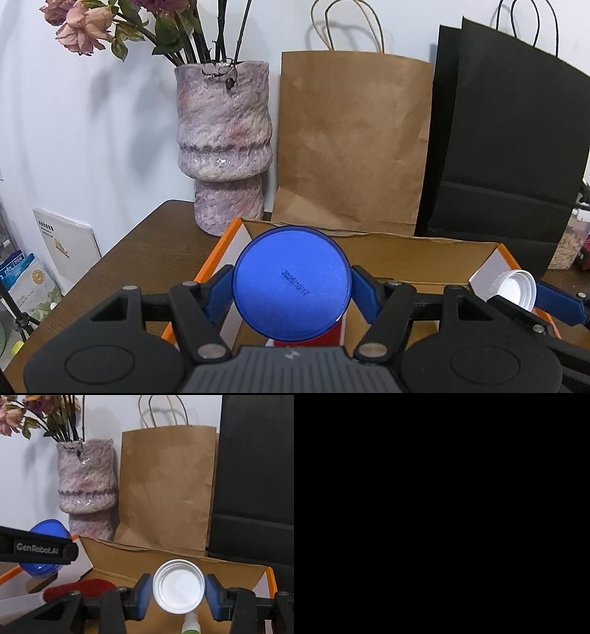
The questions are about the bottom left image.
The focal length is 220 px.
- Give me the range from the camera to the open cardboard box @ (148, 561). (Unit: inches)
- 13.4in
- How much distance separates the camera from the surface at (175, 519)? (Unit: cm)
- 38.0cm
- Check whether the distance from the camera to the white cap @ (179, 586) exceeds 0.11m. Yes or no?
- yes
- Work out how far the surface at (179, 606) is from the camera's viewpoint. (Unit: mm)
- 135mm
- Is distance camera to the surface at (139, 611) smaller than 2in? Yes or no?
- no
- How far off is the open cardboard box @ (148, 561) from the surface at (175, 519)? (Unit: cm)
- 8.8cm
